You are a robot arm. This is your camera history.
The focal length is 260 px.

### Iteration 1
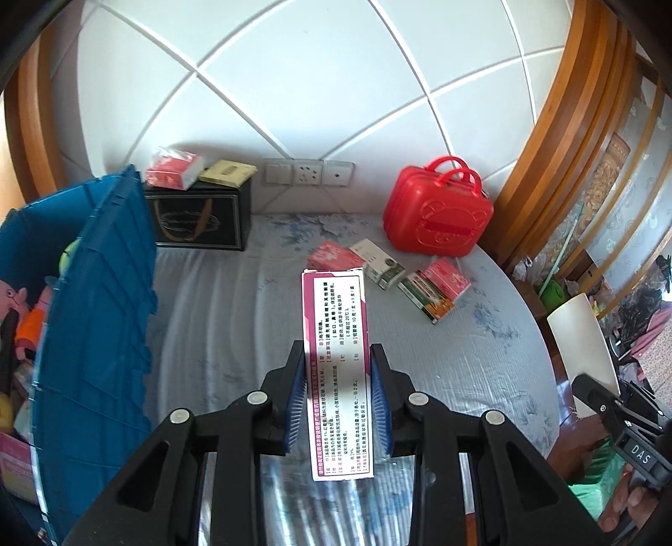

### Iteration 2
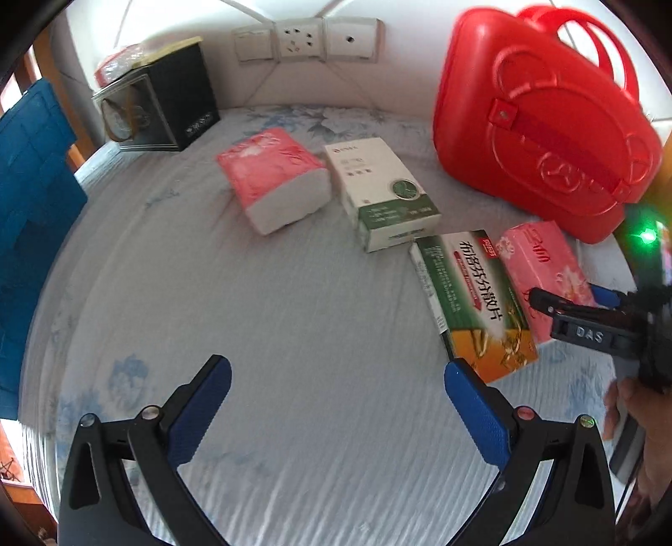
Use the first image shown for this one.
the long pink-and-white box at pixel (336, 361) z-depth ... 4 in
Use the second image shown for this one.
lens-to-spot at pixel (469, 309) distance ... 8 in
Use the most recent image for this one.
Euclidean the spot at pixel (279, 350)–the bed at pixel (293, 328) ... 1 in
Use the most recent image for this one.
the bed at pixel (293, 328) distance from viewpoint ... 8 in
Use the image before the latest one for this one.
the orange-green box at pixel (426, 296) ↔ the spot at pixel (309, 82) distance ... 24 in
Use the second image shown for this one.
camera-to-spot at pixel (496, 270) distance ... 8 in
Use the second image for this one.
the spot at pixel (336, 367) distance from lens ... 8 in
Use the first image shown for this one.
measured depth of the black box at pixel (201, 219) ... 20 in
